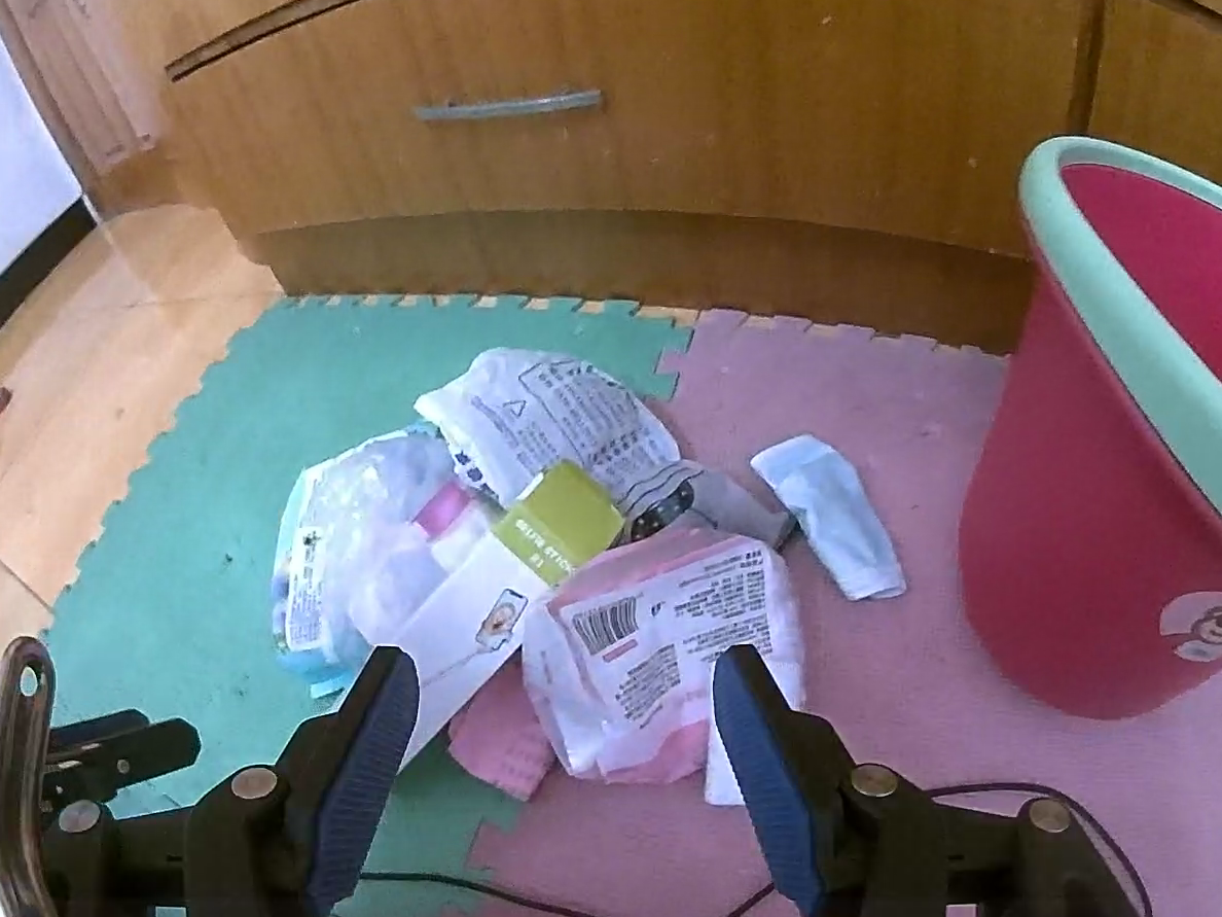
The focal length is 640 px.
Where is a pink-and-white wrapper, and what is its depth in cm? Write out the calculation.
Location: (659, 646)
Endpoints: (641, 782), (690, 528)
Span in pixels = √((690 - 641)² + (782 - 528)²) = 259 px
True span ≈ 13.1 cm
Distance from the camera = focal length · true span / span in pixels = 640 · 13.1 / 259 = 32.4 cm
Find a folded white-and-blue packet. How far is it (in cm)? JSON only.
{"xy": [829, 513], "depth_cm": 36.0}
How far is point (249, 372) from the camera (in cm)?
64.6
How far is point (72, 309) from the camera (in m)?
1.060
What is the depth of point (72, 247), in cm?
145.7
